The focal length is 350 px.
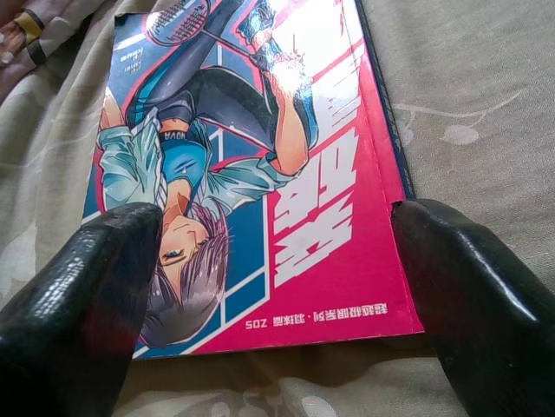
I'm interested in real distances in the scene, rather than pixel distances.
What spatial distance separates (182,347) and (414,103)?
0.402 ft

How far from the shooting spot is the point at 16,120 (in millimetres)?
261

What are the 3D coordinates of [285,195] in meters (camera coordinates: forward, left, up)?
(0.129, -0.004, 0.004)

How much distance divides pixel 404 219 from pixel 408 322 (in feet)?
0.093

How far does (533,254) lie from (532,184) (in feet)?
0.067

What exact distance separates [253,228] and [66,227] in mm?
134

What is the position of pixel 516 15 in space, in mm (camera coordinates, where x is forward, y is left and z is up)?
(118, -84, 66)

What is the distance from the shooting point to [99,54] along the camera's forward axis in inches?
9.61

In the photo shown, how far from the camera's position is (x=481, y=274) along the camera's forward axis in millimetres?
62

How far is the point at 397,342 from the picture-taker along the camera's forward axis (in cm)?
10.3

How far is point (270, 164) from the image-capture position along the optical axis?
137 millimetres

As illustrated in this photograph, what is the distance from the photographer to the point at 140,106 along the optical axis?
0.622ft

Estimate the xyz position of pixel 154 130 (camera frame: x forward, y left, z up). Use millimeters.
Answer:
(178, 61, 39)

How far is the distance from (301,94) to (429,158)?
5.8cm

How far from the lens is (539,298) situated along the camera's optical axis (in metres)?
0.055

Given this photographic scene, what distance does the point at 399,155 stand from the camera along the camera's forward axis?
11.5 centimetres

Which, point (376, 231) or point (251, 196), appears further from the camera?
point (251, 196)

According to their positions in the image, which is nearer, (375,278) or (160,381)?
(375,278)

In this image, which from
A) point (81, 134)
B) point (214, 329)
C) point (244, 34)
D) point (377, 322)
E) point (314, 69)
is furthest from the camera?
point (81, 134)

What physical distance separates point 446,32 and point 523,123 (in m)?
0.048

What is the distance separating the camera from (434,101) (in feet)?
0.397

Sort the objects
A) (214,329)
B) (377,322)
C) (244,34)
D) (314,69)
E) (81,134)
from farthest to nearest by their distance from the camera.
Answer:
1. (81,134)
2. (244,34)
3. (314,69)
4. (214,329)
5. (377,322)

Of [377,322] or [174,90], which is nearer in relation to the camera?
[377,322]
